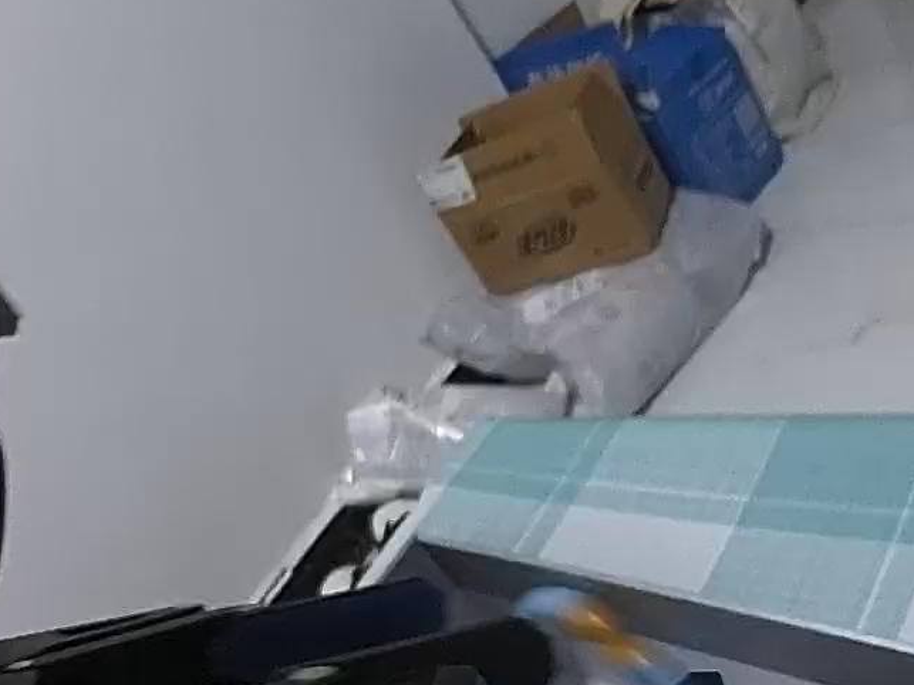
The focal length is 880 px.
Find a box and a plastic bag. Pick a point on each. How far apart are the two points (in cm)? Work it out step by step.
Box: at (550, 184), depth ~ 108.7 cm
Plastic bag: at (613, 331), depth ~ 106.8 cm
Gap across the image ~ 21.3 cm
Depth gap = 108.7 - 106.8 = 1.9 cm
Total distance = sqrt(gap across the image**2 + depth gap**2) = sqrt(21.3**2 + 1.9**2) = 21.4 cm
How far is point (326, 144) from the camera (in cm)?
109.5
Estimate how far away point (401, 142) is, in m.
1.18
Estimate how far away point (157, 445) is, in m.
0.97
